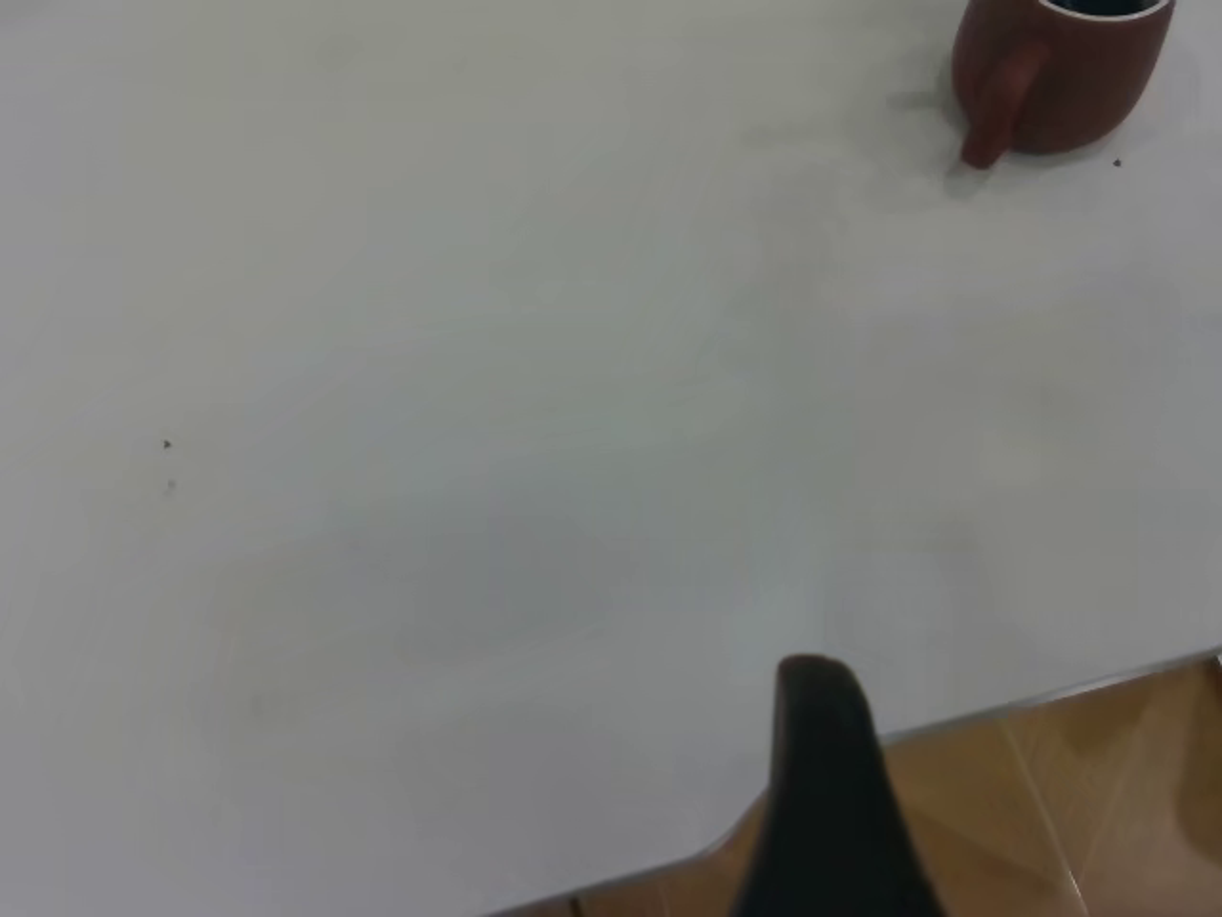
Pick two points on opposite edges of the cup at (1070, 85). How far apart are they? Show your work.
Physical span: about 9.1 cm
Opposite edges: (951, 85), (1146, 85)
Span in the image = 1146 - 951 = 195 px
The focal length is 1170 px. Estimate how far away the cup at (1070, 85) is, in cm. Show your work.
Depth = focal length * physical span / span in the image = 1170 * 9.1 / 195 = 54.6 cm
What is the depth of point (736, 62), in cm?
63.4
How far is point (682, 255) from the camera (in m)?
0.579
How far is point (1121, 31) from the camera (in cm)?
51.1
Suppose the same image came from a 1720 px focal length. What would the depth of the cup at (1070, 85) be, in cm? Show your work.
Depth = focal length * physical span / span in the image = 1720 * 9.1 / 195 = 80.3 cm
